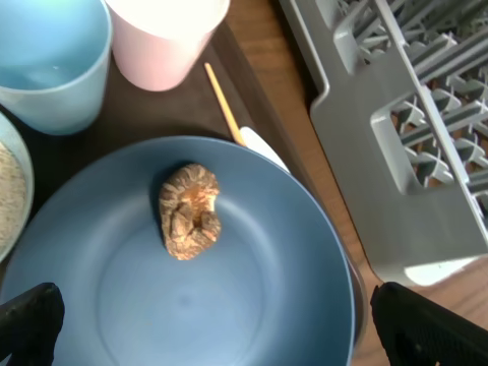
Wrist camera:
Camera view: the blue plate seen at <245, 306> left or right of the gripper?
Right.
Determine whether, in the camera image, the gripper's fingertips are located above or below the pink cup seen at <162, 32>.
Below.
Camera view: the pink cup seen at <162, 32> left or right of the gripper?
Left.
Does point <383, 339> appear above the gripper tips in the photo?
No.
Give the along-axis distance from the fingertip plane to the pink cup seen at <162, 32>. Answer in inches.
About 5.4in.
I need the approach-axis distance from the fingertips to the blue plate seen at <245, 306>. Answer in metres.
About 0.103m.
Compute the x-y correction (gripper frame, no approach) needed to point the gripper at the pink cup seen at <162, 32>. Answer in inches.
1.3in left; 2.6in up.
